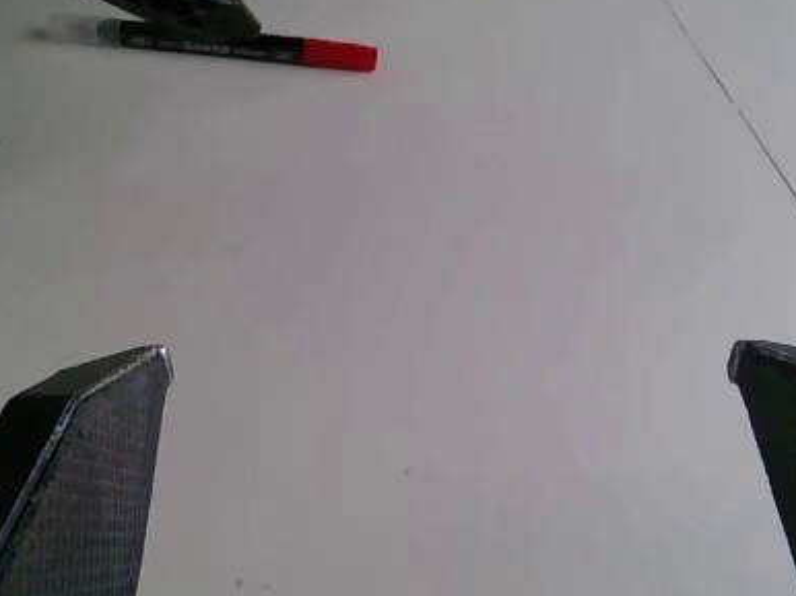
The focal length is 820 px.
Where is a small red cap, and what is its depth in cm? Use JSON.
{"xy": [322, 54], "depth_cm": 37.6}
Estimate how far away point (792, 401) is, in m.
0.09
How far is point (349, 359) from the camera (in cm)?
27.2
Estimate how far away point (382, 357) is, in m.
0.27
